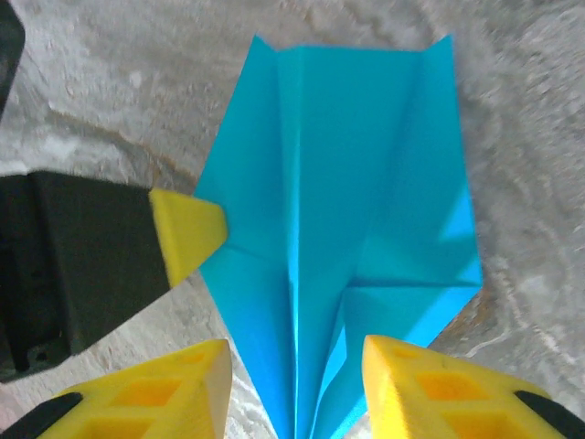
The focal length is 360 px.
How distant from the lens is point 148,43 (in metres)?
0.22

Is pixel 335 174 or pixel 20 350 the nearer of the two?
pixel 20 350

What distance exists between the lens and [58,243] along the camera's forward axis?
10.6 cm

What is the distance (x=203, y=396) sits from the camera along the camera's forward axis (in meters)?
0.07

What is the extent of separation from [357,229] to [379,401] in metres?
0.08

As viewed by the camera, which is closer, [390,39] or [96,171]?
[390,39]

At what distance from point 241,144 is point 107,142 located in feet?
0.41

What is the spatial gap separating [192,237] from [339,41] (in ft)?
0.38

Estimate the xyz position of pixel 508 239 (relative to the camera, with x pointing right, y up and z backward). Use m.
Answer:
(0.085, -0.008, -0.140)

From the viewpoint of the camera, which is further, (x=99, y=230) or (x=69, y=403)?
(x=99, y=230)

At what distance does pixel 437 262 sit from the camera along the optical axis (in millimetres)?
140

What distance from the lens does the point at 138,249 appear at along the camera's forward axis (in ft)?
0.39

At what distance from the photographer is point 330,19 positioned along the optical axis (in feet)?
0.56

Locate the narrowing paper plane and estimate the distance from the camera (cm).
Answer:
(347,183), 14.6 cm

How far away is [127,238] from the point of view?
0.380ft

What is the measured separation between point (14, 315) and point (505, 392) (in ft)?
0.43

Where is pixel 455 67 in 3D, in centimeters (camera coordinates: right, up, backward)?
(6.8, 6.4, -14.8)

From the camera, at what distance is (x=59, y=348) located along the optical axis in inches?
4.39
